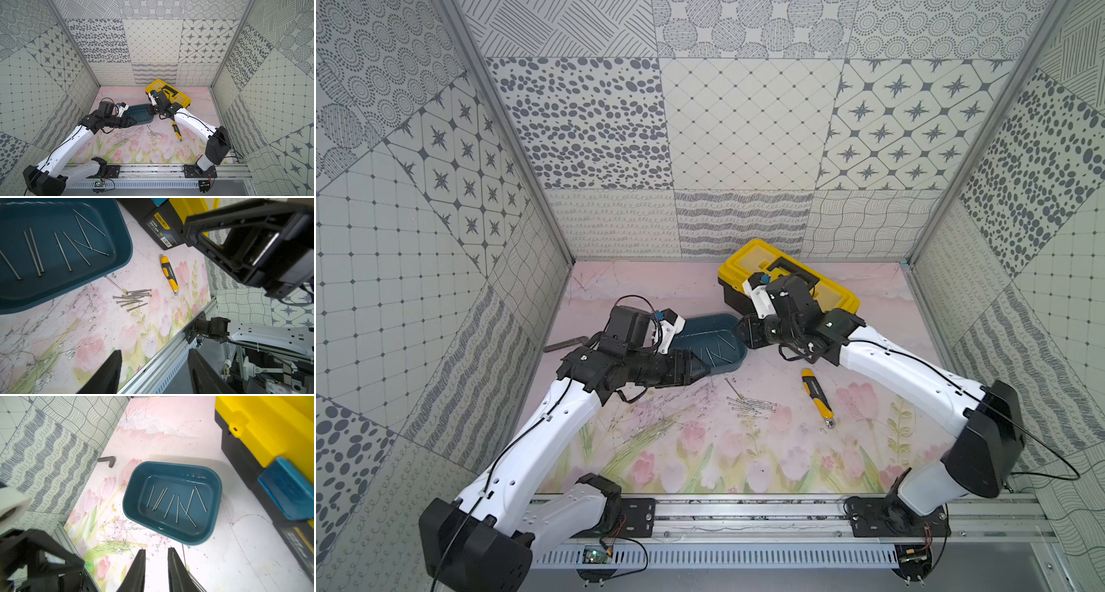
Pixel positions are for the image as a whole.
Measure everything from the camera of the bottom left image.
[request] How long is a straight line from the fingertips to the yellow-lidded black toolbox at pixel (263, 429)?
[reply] 0.185 meters
